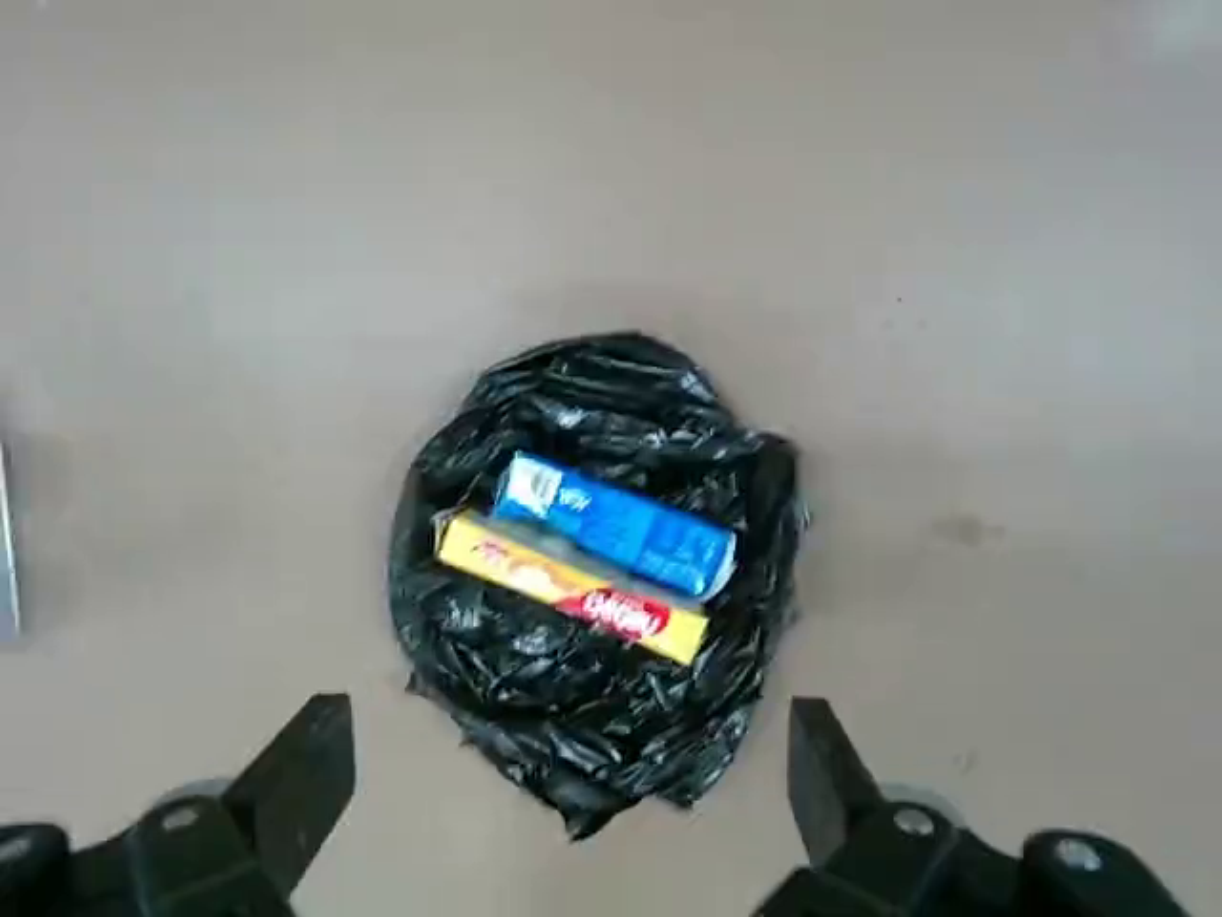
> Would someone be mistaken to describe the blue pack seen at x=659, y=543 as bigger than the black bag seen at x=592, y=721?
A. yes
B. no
A
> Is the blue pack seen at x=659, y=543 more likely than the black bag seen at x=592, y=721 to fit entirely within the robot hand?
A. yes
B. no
A
